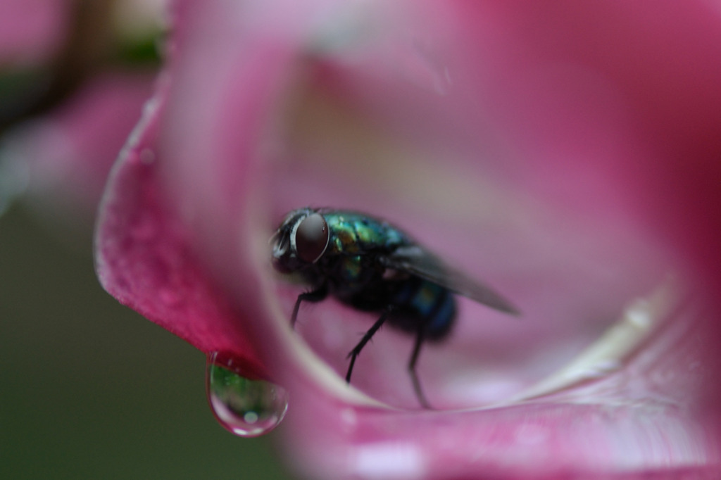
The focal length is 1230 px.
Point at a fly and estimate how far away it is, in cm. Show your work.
Position in the image: (376, 276)
Opposite edges: (278, 229), (516, 313)
Span in the image = sqrt((516 - 278)**2 + (313 - 229)**2) = 252 px
Actual span ~ 1.1 cm
Depth = focal length * actual span / span in the image = 1230 * 1.1 / 252 = 5.4 cm
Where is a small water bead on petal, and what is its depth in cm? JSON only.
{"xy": [243, 398], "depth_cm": 4.5}
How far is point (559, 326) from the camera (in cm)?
5.5
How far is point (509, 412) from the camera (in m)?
0.05
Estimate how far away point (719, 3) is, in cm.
4.8
